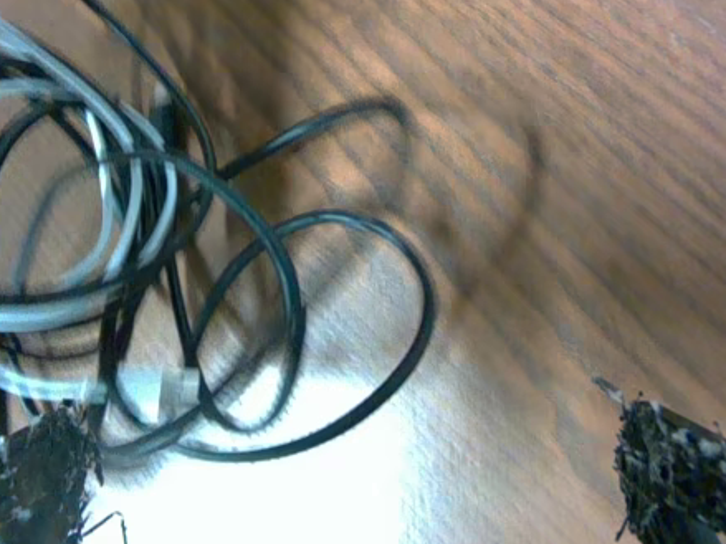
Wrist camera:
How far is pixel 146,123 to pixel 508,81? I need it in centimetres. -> approx. 13.8 centimetres
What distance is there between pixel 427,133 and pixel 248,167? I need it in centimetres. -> approx. 7.0 centimetres
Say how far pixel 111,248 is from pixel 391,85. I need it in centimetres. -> approx. 13.2 centimetres
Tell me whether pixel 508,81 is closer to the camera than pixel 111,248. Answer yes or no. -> yes
